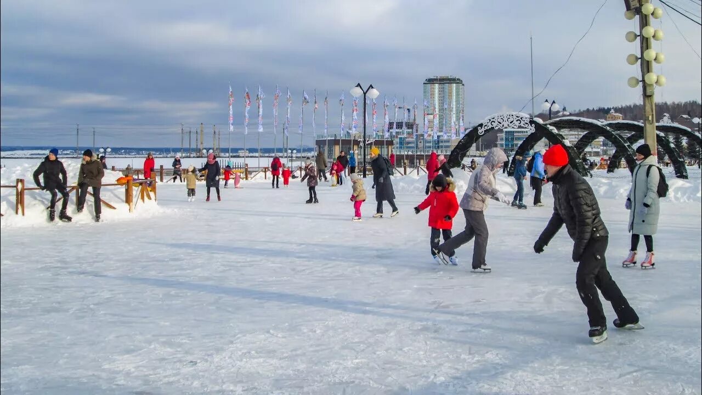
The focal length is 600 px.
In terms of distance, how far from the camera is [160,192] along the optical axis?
22.4 m

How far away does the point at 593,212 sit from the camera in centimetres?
390

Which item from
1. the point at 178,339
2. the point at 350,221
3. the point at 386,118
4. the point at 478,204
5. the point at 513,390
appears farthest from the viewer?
the point at 386,118

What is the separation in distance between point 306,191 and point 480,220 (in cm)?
1622

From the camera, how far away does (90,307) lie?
514cm

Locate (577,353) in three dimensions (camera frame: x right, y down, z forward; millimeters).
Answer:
(1415, 973, 3752)

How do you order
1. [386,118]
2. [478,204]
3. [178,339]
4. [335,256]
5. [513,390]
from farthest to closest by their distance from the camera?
[386,118], [335,256], [478,204], [178,339], [513,390]

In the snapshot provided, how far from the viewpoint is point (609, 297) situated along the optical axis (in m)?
4.06

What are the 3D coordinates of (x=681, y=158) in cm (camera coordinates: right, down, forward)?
(1318, -156, 2395)

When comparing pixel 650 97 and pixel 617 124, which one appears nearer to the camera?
pixel 650 97

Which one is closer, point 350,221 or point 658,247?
point 658,247

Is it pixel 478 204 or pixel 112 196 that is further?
pixel 112 196

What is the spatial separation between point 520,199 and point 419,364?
11.1 meters

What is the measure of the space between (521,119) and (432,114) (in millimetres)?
30874

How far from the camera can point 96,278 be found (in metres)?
6.38

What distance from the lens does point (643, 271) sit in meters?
6.36

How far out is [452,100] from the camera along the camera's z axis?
7256 cm

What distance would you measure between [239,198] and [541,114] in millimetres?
45108

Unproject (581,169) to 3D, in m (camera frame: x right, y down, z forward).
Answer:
(8.04, -0.97, 21.03)

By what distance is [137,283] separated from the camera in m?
6.16

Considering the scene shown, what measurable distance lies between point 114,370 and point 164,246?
5.31m

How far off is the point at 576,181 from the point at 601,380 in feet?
4.14

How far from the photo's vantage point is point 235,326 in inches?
178
